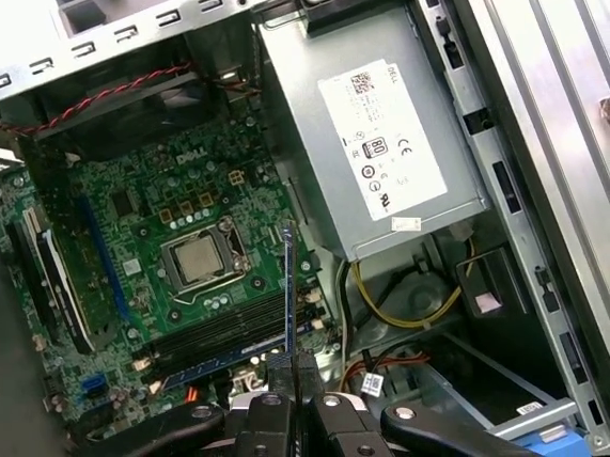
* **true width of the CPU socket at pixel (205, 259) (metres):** 0.068
